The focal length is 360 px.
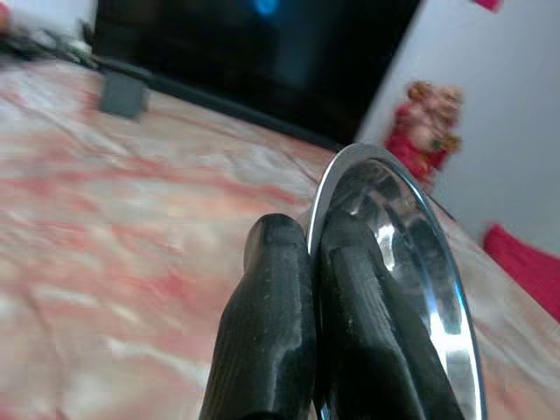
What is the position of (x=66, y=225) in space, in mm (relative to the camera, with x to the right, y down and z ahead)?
(-184, 14, 297)

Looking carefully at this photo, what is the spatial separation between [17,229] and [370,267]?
30.3 centimetres

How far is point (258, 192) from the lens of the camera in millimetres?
498

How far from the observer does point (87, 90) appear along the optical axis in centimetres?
62.6

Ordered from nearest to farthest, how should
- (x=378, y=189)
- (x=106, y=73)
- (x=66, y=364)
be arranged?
(x=378, y=189)
(x=66, y=364)
(x=106, y=73)

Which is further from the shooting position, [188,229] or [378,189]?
[188,229]

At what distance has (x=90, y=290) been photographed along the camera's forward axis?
24.8 cm

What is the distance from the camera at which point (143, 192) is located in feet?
1.27

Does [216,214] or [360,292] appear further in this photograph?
[216,214]

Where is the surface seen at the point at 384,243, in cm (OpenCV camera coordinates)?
(5.4, 1.8, 18.6)

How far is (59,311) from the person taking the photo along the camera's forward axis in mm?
225

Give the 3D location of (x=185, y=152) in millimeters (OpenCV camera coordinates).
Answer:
(-145, -85, 531)

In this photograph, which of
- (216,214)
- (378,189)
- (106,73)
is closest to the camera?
(378,189)

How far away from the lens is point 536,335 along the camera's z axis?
0.44 meters

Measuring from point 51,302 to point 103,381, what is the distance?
7.0 centimetres

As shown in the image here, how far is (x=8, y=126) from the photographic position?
16.09 inches

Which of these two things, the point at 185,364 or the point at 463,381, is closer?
the point at 463,381

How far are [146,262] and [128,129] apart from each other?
0.31 m

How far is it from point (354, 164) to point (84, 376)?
0.620 ft

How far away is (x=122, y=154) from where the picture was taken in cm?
44.8

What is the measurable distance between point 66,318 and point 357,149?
0.689 feet

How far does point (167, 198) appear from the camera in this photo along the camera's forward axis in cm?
39.5

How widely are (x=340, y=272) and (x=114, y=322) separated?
0.703 feet
